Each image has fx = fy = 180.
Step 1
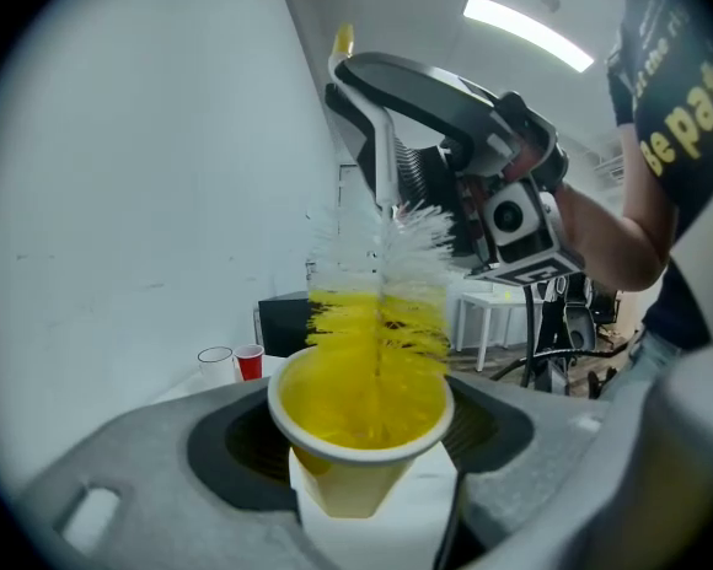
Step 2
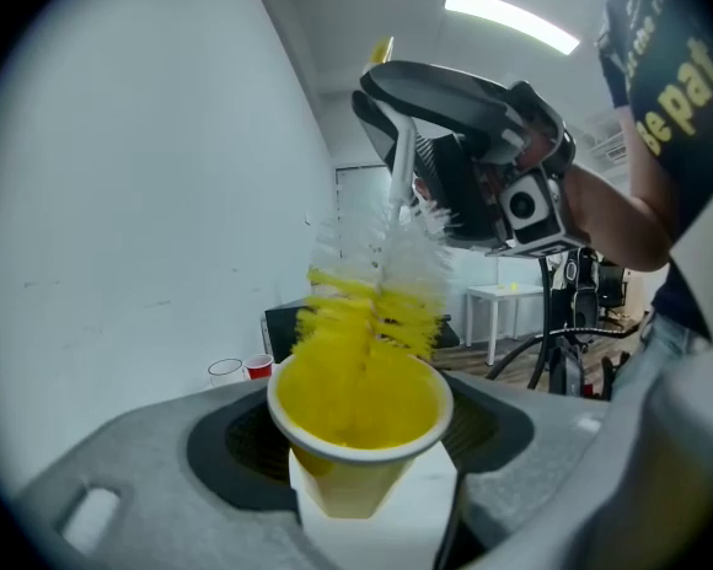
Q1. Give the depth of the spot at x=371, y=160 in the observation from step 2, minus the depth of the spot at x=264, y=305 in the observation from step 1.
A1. 135.1 centimetres.

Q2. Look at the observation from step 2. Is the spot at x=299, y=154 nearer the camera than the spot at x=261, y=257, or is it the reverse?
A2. The spot at x=261, y=257.

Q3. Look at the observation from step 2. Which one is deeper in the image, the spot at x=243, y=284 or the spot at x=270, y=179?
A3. The spot at x=270, y=179.

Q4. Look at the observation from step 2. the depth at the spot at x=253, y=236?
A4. About 68.5 centimetres.

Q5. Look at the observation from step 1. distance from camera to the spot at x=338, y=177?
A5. About 211.3 centimetres.

